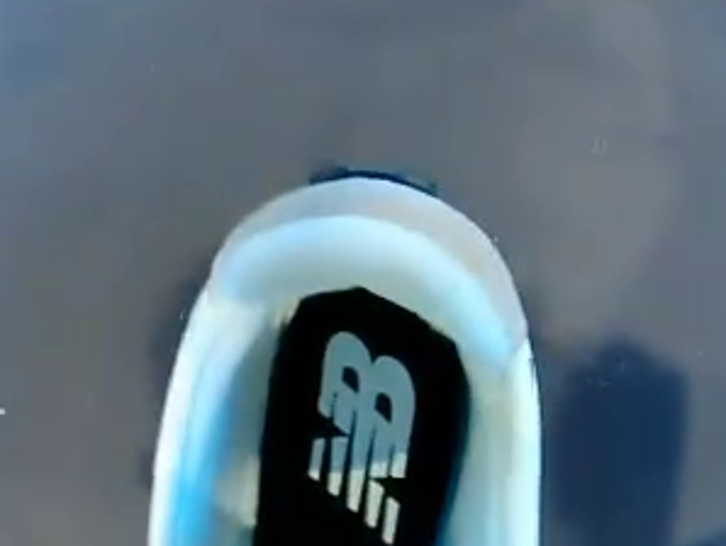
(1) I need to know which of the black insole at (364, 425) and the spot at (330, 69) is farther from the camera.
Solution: spot at (330, 69)
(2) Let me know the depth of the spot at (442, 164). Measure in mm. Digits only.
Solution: 199
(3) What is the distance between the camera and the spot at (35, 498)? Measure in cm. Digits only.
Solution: 17.7
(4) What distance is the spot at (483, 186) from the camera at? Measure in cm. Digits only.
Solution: 19.8
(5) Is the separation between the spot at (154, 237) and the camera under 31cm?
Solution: Yes.
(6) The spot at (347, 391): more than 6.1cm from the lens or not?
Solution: Yes.
